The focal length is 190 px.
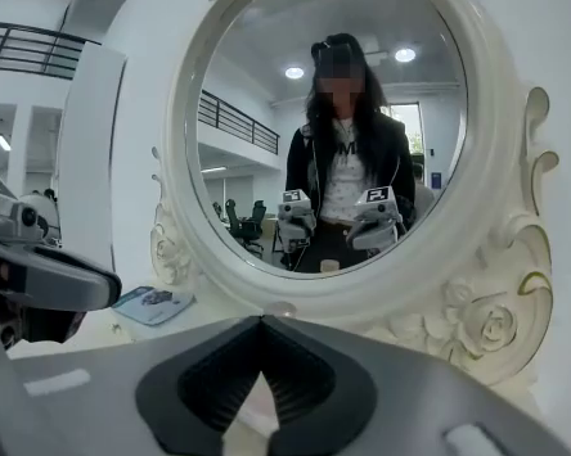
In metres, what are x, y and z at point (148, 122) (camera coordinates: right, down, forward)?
(-0.399, -0.314, 0.444)

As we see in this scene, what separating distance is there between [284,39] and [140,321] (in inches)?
195.55

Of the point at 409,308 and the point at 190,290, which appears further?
the point at 190,290

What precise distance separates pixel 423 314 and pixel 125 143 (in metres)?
0.968

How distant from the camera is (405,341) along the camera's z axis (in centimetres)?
17.7

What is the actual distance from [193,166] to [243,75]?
4.956m

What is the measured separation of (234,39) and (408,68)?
4001 millimetres

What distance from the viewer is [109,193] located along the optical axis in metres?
0.721

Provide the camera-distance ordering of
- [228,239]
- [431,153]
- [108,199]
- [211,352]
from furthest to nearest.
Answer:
[431,153]
[108,199]
[228,239]
[211,352]

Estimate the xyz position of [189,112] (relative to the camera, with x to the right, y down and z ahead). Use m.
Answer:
(-0.193, -0.241, 0.333)

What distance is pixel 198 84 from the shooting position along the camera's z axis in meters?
0.324

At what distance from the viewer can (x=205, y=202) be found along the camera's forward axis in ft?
1.110

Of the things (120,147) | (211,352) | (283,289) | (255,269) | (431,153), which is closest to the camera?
(211,352)

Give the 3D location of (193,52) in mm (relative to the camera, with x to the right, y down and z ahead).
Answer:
(-179, -367, 285)

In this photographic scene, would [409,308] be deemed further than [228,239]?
No

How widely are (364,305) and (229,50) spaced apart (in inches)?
200.25

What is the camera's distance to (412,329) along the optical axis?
0.174 m

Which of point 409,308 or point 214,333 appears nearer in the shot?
point 214,333

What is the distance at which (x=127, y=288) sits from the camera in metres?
0.345

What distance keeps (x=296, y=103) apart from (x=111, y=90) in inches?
207.64

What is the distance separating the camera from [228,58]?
3.351 metres

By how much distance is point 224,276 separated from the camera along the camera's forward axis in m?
0.271

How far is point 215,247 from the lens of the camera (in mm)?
293
